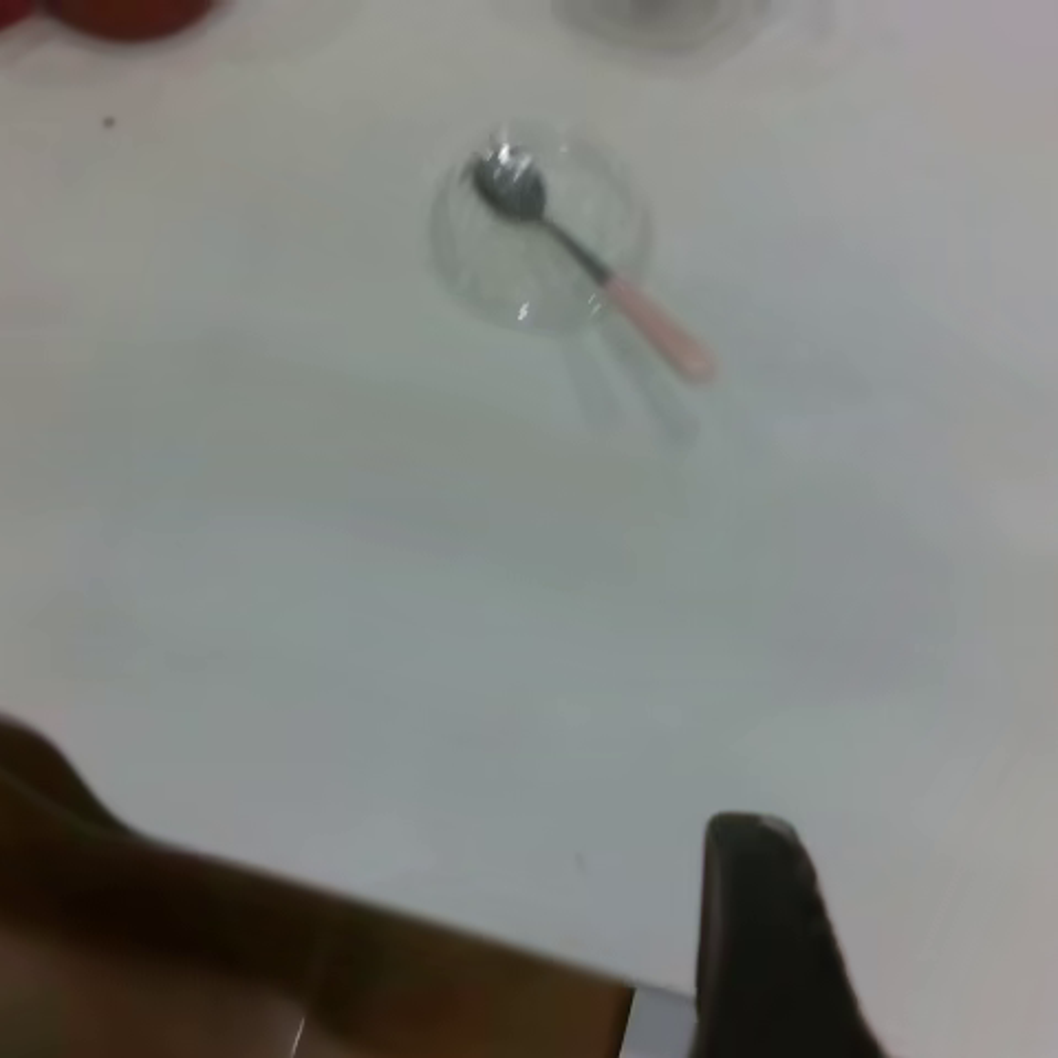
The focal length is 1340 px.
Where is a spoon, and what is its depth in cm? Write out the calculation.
Location: (505, 177)
Edges: (483, 152), (691, 380)
Apparent size = √((691 − 483)² + (380 − 152)²) = 309 px
Real size ≈ 12.7 cm
Distance from the camera = focal length × real size / apparent size = 1340 × 12.7 / 309 = 55.1 cm
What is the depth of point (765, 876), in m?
0.110
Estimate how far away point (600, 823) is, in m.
0.444
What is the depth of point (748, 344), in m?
0.511
